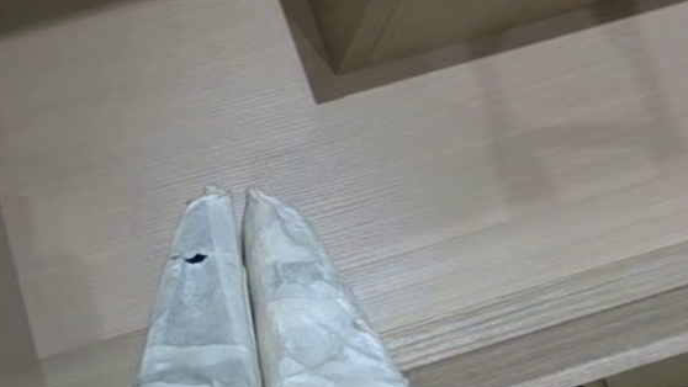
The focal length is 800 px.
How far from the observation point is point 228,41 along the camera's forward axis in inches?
19.83

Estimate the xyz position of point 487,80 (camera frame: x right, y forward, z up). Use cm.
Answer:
(8.4, 53.1, 6.8)

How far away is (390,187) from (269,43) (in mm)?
118

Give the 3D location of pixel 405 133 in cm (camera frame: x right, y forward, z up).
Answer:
(3.3, 50.9, 3.5)

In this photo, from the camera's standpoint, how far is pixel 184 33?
1.638ft

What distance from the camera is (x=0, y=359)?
1.360 ft

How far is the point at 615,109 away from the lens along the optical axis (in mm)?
543

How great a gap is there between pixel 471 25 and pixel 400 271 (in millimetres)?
157

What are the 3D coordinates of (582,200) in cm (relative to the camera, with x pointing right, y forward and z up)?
(13.8, 51.9, -0.6)

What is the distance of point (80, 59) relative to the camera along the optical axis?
479 mm

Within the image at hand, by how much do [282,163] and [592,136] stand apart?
192 millimetres

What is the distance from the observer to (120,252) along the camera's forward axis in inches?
17.68

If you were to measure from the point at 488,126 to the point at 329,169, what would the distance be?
0.339 ft

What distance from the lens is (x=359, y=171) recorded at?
49.6cm

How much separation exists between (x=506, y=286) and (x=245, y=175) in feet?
0.540

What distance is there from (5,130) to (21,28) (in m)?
0.069

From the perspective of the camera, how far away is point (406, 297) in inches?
18.74

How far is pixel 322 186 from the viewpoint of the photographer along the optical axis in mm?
488
